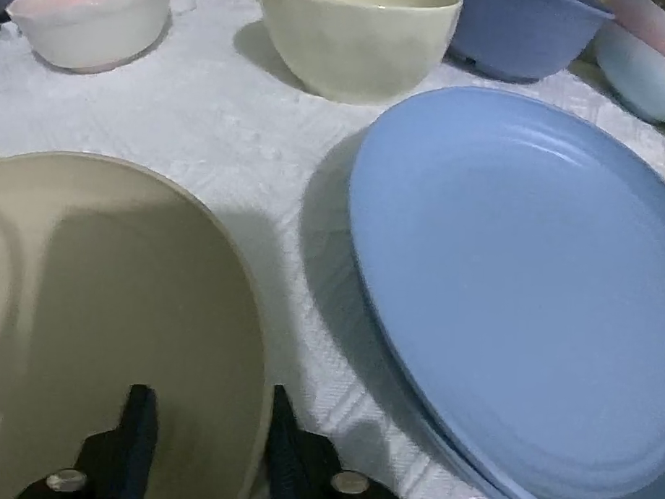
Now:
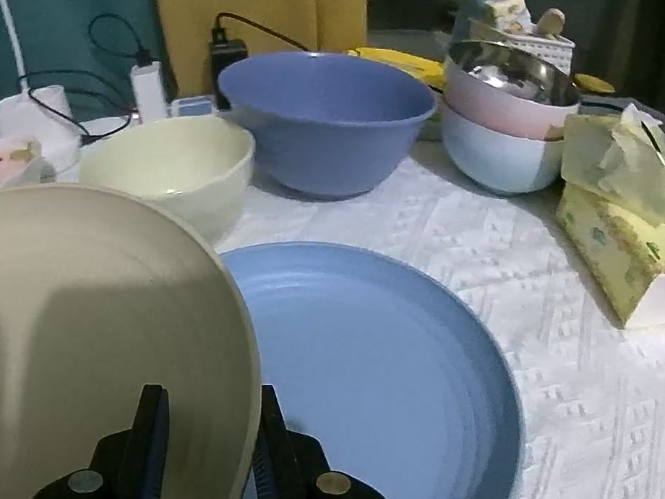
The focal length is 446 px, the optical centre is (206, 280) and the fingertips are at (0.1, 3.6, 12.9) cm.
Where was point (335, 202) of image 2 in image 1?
[506, 83]
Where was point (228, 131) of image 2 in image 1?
out of view
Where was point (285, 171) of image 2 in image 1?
[467, 33]
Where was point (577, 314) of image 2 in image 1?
out of view
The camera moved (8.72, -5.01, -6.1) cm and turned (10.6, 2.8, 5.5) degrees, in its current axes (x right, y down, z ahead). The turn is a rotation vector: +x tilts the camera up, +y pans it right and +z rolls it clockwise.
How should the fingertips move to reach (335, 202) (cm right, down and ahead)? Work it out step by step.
Same point in image 1: (506, 83)
Lens distortion: too large to triangulate
Depth by eye ~ 33.2 cm
Right of the camera ~ 10.0 cm
Down from the camera ~ -6.0 cm
Offset = (right, down, depth) - fingertips = (10.0, -6.0, 33.2) - (0.1, 3.6, 12.9) = (9.9, -9.6, 20.3) cm
Between the fingers? no
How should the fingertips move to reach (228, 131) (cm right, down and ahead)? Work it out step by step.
Same point in image 1: out of view, so can't triangulate
Depth by eye ~ 31.3 cm
Right of the camera ~ 1.7 cm
Down from the camera ~ -10.9 cm
Offset = (right, down, depth) - fingertips = (1.7, -10.9, 31.3) - (0.1, 3.6, 12.9) = (1.6, -14.5, 18.4) cm
Between the fingers? no
